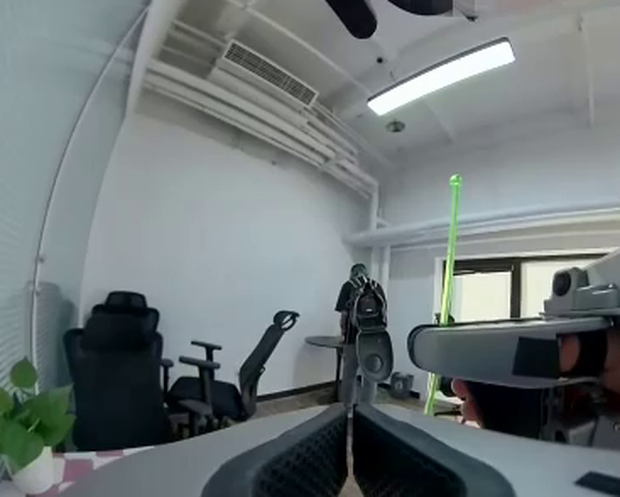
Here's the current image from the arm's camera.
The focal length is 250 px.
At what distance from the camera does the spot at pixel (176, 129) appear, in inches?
86.3 in
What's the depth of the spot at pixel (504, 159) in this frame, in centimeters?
231.0 cm
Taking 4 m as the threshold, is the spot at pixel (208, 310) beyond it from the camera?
no
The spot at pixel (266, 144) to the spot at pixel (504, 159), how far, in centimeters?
265.6 cm
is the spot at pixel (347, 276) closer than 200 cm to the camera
no
